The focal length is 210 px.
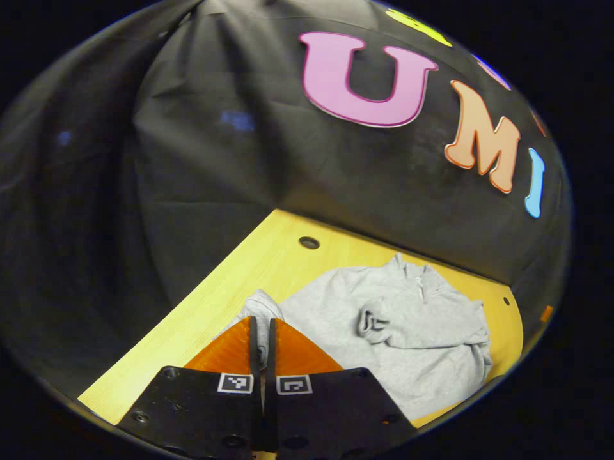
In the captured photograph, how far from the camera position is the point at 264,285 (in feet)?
1.120

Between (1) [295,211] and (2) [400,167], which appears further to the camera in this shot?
(1) [295,211]

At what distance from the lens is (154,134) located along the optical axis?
37.4cm

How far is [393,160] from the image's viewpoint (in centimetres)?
44.4

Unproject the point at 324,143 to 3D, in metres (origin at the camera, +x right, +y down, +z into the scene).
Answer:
(0.051, -0.236, 0.456)

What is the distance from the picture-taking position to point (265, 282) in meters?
0.348

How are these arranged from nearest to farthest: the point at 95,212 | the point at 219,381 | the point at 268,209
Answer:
1. the point at 219,381
2. the point at 95,212
3. the point at 268,209

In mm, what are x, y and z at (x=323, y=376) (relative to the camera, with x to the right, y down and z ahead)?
(12, 76, 72)

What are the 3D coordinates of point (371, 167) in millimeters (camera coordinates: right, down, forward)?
(166, -173, 468)

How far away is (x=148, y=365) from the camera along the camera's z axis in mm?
139

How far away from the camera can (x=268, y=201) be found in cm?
57.6

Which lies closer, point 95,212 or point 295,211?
point 95,212

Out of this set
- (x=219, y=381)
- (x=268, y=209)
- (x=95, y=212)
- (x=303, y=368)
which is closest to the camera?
(x=219, y=381)

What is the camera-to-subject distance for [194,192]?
499mm

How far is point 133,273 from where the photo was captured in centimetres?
48.7

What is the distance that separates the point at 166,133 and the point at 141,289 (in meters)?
0.622

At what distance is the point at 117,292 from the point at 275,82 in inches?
32.35

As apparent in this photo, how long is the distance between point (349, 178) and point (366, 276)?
0.892 ft

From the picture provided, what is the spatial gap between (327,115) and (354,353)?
1.727 ft

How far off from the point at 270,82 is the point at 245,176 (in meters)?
0.299

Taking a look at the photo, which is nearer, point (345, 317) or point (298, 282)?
point (345, 317)

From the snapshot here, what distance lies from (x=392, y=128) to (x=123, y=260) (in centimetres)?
85.1

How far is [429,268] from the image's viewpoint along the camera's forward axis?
0.473 metres
